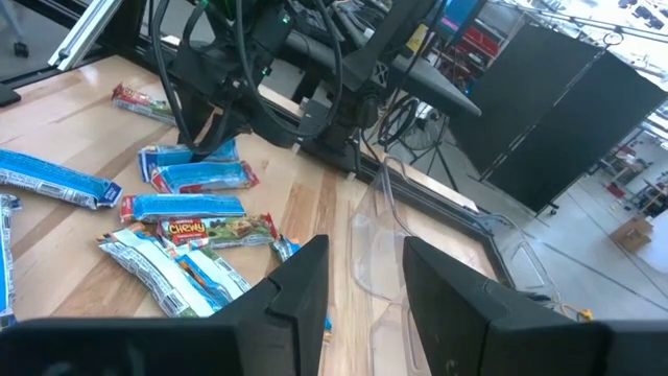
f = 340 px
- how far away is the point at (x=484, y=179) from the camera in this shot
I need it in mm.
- 4108 mm.
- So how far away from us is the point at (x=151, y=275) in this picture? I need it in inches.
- 11 in.
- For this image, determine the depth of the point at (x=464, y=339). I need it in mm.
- 66 mm.
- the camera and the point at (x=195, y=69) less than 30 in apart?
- Yes.
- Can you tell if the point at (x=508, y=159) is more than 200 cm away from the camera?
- Yes.
